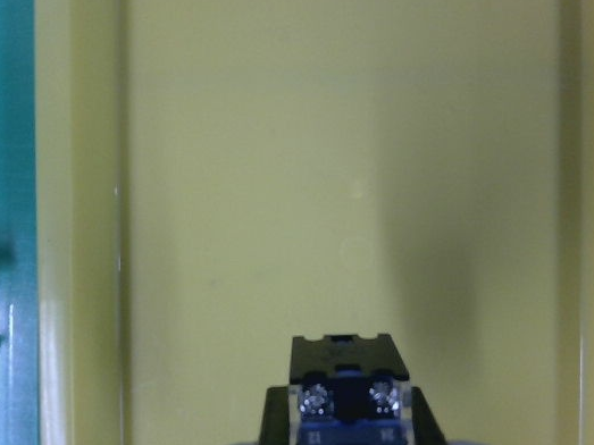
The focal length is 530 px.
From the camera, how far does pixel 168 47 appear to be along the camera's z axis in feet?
0.787

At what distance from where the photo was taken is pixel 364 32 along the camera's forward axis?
0.800ft

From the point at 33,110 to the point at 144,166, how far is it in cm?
5.5

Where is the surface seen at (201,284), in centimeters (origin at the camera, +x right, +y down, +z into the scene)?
(-4.3, 2.8, 24.1)

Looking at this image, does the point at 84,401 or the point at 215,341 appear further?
the point at 215,341

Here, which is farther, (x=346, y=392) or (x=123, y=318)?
(x=123, y=318)

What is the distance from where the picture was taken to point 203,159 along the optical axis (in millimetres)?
241

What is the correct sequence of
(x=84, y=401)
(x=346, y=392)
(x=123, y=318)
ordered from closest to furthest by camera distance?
(x=346, y=392) < (x=84, y=401) < (x=123, y=318)

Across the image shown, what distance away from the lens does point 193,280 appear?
0.241m

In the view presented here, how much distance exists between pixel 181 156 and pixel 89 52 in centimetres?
5.7

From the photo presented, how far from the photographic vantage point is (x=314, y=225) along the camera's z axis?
24.3 centimetres

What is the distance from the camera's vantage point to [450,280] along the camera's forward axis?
24.6 cm

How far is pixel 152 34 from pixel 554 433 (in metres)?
0.263

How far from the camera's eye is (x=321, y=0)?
243 millimetres

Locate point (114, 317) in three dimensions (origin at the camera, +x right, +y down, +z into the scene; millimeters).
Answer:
(-82, 42, 237)

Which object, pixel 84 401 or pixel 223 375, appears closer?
pixel 84 401

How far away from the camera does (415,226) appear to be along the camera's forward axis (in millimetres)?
245

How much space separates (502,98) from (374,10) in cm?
7.2

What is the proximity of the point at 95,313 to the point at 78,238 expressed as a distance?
0.111ft

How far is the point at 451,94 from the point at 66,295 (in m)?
0.189

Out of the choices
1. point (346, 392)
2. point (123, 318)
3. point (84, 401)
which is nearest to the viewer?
point (346, 392)

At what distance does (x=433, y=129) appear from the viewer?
245 millimetres

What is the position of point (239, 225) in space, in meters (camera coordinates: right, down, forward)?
(-0.026, 0.001, 0.242)
